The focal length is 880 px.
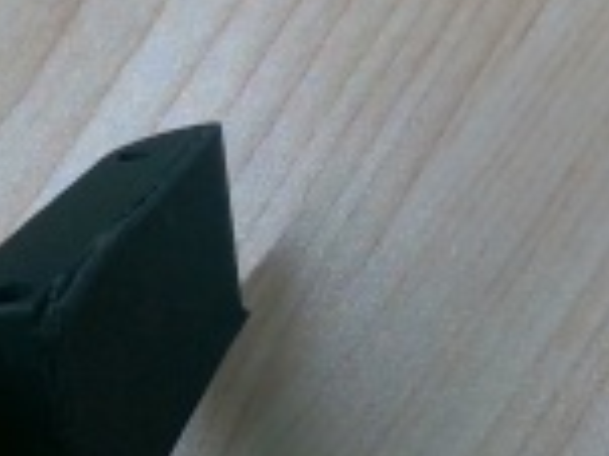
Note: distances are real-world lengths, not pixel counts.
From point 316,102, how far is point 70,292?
0.054 metres

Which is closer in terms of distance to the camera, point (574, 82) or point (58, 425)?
point (58, 425)

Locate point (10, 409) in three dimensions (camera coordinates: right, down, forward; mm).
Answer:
(-20, 13, 69)

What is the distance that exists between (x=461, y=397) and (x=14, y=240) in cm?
4.9

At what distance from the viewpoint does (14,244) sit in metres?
0.075

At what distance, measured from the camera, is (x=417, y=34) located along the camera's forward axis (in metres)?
0.116

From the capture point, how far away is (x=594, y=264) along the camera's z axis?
0.100 m

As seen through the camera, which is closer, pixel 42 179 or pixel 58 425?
pixel 58 425

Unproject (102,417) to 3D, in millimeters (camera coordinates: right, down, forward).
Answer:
(-15, 14, 73)

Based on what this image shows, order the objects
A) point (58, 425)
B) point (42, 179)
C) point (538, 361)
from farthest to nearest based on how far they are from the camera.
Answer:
point (42, 179)
point (538, 361)
point (58, 425)

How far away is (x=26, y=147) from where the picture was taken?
0.121 meters

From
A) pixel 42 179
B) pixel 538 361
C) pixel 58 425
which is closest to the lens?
pixel 58 425

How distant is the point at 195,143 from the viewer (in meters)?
0.089

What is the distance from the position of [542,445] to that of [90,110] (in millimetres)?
71

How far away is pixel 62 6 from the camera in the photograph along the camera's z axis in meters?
0.129

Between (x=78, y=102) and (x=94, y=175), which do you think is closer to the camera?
(x=94, y=175)

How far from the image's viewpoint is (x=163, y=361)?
0.081m

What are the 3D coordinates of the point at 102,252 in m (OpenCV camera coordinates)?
(-0.015, 0.002, 0.073)

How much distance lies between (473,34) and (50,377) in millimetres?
72

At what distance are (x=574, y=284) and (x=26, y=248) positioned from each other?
0.058 m

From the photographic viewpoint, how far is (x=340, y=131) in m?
0.113

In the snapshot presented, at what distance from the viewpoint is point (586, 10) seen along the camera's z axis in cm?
11.3

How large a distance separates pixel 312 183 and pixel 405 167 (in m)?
0.012
